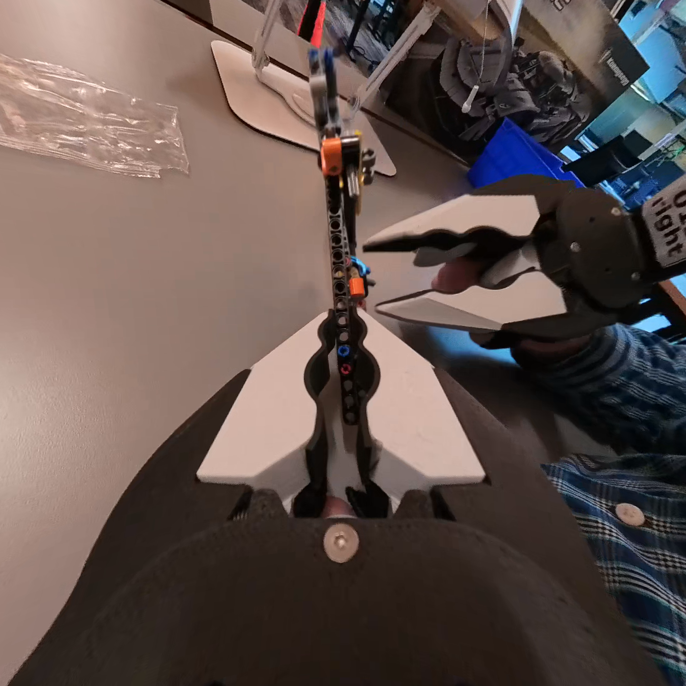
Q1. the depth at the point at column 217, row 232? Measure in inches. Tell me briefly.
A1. About 8.0 in from the camera.

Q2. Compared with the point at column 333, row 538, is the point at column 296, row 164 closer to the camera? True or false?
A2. False.

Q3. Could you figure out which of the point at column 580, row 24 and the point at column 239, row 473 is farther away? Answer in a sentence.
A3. The point at column 580, row 24, it's more distant.

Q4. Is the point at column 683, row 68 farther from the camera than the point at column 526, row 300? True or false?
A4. True.

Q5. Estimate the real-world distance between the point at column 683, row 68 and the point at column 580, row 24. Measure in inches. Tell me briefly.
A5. Estimated: 305.0 in.

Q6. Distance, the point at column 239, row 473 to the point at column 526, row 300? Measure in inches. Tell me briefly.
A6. About 6.1 in, straight-line.

